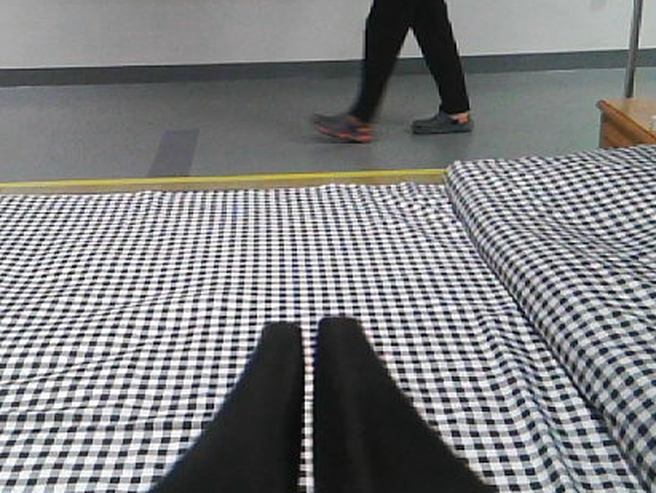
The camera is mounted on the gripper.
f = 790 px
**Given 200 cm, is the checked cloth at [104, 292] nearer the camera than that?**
Yes.

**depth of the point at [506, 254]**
Approx. 116 cm.

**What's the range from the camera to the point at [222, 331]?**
Approx. 106 cm.

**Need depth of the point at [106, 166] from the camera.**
Approx. 329 cm.

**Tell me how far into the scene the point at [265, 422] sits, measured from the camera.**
Approx. 9 cm.

